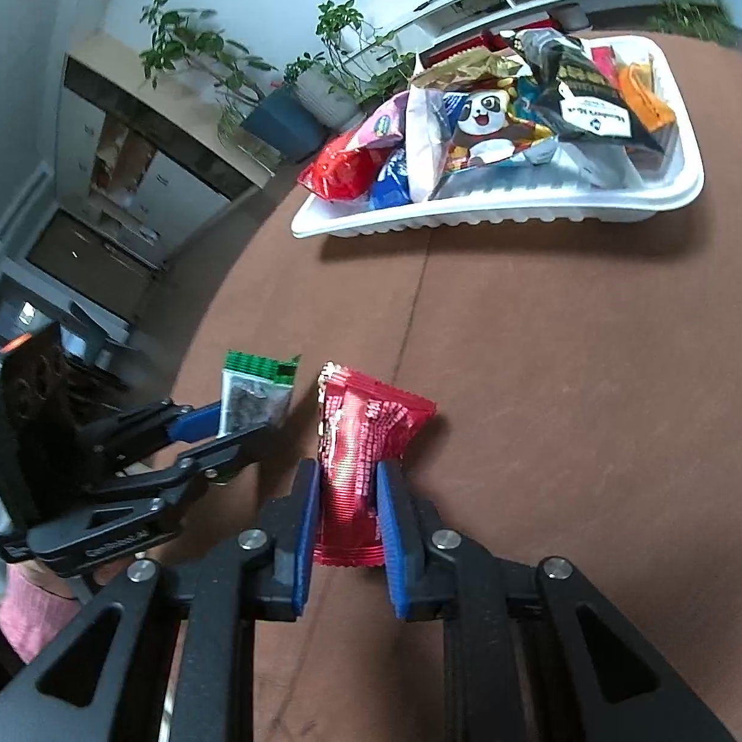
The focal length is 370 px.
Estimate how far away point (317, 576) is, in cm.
15.1
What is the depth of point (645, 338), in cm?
9.9
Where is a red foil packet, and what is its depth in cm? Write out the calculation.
Pixel: (361, 441)
Edges: (318, 564), (382, 382)
Size in pixels = sqrt((382 - 318)**2 + (564 - 382)**2) = 193 px
Physical size ~ 7.2 cm
Depth = focal length * physical size / size in pixels = 370 * 7.2 / 193 = 13.8 cm
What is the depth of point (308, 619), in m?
0.143
